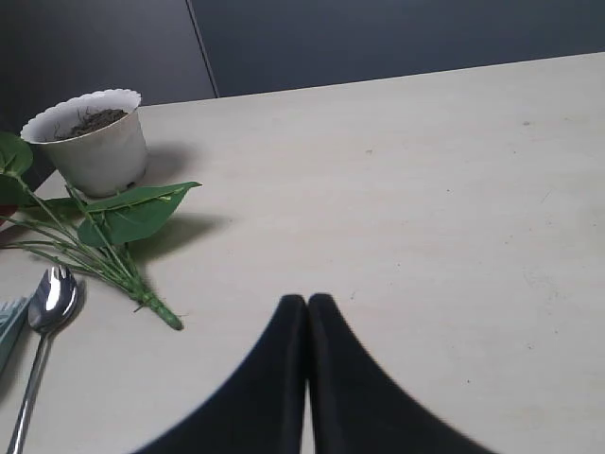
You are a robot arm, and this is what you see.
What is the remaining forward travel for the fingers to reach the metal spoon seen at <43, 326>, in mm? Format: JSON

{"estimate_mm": 205}

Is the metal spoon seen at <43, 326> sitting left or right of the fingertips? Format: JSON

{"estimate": "left"}

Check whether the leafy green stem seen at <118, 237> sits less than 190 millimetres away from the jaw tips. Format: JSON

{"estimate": false}

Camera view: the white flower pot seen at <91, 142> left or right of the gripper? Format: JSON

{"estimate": "left"}

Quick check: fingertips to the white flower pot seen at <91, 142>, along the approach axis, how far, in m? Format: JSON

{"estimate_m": 0.362}

